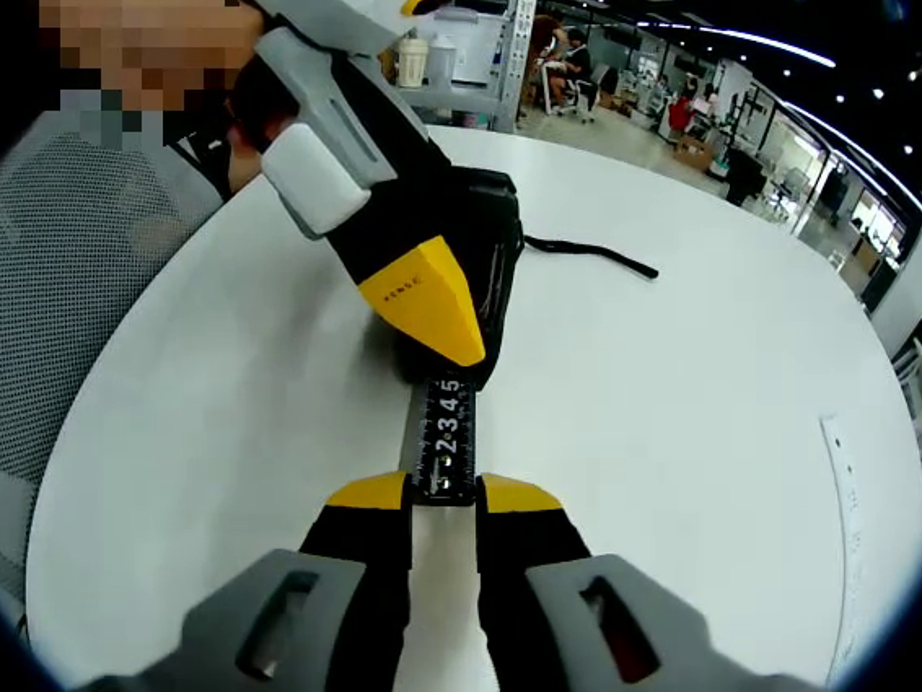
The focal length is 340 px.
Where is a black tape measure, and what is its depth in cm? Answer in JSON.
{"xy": [445, 471], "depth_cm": 11.4}
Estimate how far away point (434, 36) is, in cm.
78.2
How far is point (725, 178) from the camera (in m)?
3.042
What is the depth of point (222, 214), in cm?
25.4
